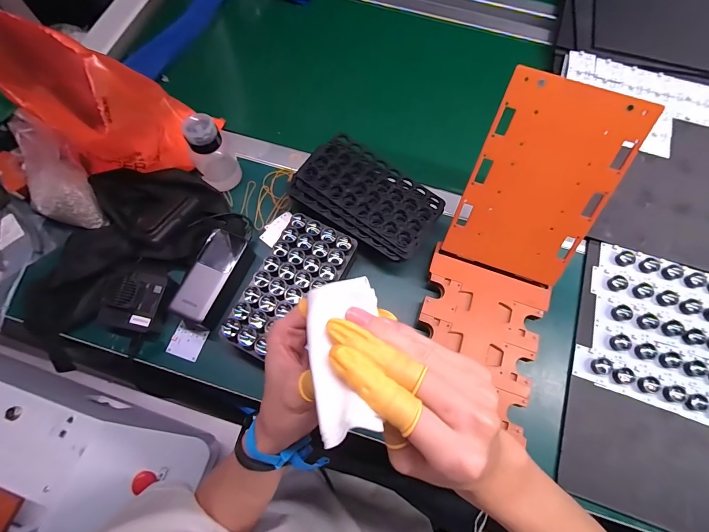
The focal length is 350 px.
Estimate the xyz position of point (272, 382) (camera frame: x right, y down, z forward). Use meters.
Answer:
(-0.064, 0.091, 0.270)

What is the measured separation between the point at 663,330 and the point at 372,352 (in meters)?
0.522

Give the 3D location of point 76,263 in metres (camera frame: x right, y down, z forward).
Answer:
(-0.379, -0.003, 0.474)

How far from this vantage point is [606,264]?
531mm

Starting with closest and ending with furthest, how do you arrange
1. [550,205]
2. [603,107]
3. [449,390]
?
1. [449,390]
2. [603,107]
3. [550,205]

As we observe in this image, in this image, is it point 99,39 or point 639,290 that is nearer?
point 639,290

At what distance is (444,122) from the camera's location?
1.001m

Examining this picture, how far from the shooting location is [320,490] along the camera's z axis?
19.31 inches

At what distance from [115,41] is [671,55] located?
1.177 metres

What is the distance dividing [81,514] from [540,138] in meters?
0.721

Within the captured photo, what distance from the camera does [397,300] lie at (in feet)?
1.690

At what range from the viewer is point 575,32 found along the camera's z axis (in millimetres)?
654

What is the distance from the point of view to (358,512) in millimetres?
477

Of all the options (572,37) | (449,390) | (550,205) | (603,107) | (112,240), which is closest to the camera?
(449,390)

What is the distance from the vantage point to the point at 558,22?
68.3 cm

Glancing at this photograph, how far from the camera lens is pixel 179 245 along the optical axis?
497mm

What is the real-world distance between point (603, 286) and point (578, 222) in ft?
0.494

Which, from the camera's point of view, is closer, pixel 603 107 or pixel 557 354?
pixel 603 107

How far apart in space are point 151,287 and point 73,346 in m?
0.154

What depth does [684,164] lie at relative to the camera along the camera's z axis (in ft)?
1.938

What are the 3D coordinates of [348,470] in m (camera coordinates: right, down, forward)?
(-0.009, 0.323, 0.548)

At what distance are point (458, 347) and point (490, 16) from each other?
2.338 ft
